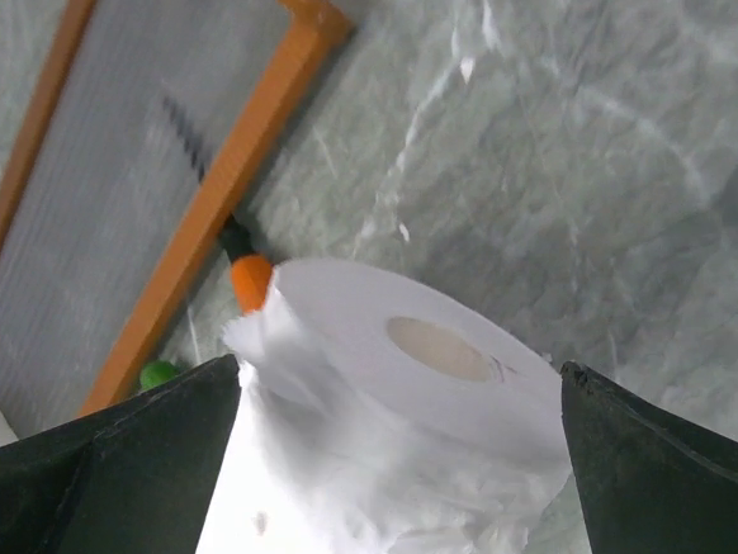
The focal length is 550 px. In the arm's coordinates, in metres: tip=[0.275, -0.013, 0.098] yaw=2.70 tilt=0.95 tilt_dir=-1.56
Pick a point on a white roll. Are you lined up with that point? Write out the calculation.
White roll: at (397, 446)
Where the gripper would land, going straight down: (395, 370)
Gap right in the picture ~ 0.009 m
Gap up in the picture ~ -0.017 m
Picture right, in the arm's axes = (cos(yaw), sin(yaw)) = (cos(2.70), sin(2.70)) = (-0.904, 0.427)
Picture up, in the arm's axes = (-sin(yaw), cos(yaw)) = (-0.427, -0.904)
Move = gap right * picture right + gap up * picture up = 0.009 * (-0.904, 0.427) + (-0.017) * (-0.427, -0.904) = (-0.001, 0.019) m
New position = tip + move = (0.275, -0.013) + (-0.001, 0.019) = (0.274, 0.006) m
Distance to move = sqrt((-0.001)**2 + 0.019**2) = 0.019 m
Lined up (within 0.02 m)? 0.019 < 0.02, so yes
